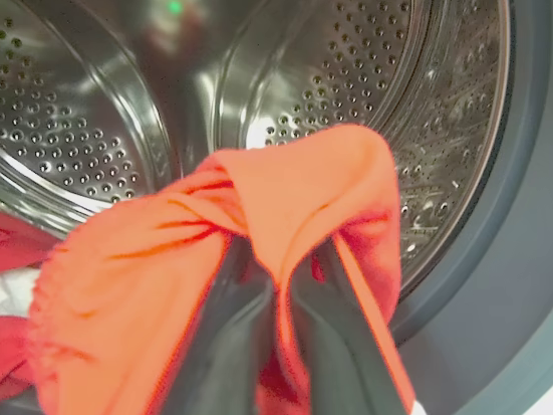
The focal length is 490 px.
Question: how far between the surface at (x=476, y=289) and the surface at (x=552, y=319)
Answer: Best guess: 3.9 cm.

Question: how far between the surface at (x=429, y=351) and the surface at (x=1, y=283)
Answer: Best guess: 20.9 cm.

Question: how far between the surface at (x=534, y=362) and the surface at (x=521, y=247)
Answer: Best guess: 4.2 cm.

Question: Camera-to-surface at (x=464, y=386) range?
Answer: Estimated at 20.1 cm.

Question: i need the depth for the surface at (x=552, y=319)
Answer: Approximately 17.6 cm.

